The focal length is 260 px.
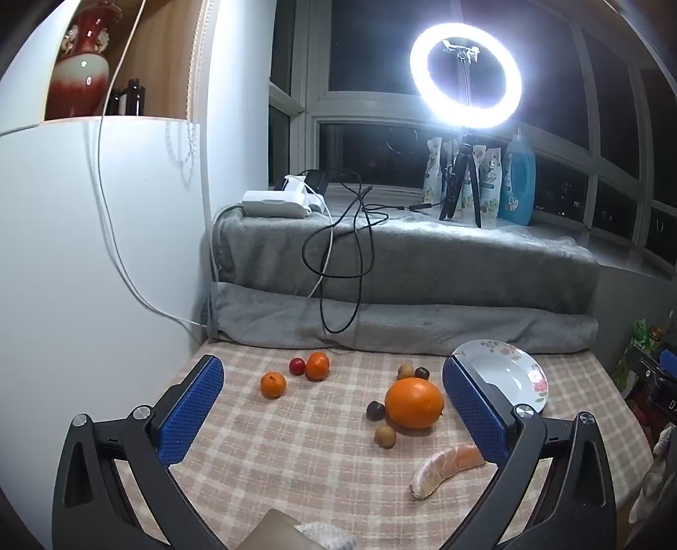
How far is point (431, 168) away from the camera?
28.49 inches

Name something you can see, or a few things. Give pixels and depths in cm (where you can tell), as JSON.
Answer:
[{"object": "peeled citrus segment", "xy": [444, 465], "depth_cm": 20.2}, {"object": "grey blanket roll", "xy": [402, 330], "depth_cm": 40.7}, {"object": "red cherry tomato", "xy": [297, 366], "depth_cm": 36.9}, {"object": "ring light", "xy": [465, 76]}, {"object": "white cabinet", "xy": [85, 253]}]

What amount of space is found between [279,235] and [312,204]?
3.75 inches

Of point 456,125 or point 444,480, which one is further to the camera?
point 456,125

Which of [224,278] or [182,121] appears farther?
[224,278]

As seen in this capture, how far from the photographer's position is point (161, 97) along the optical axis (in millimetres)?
319

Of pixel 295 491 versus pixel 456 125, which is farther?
pixel 456 125

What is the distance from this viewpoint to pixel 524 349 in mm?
379

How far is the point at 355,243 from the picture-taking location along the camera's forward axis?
418 mm

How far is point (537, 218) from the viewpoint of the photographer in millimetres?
988

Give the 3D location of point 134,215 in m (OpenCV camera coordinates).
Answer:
(-0.271, -0.090, 0.270)

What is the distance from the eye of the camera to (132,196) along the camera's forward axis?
0.846ft

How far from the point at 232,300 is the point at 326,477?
336 mm

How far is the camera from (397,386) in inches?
11.31

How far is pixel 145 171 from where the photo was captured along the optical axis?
0.27m

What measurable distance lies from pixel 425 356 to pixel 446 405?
0.365ft

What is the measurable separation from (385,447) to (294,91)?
1.27 metres

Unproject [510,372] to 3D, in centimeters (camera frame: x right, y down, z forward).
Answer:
(29.1, 15.1, 33.6)
